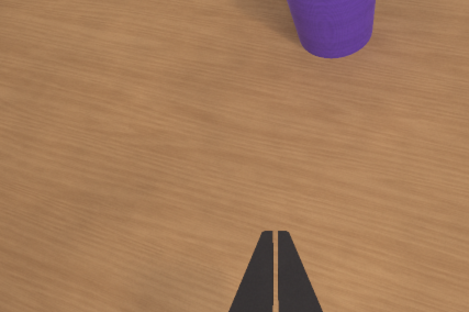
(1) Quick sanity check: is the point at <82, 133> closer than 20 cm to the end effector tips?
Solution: Nope
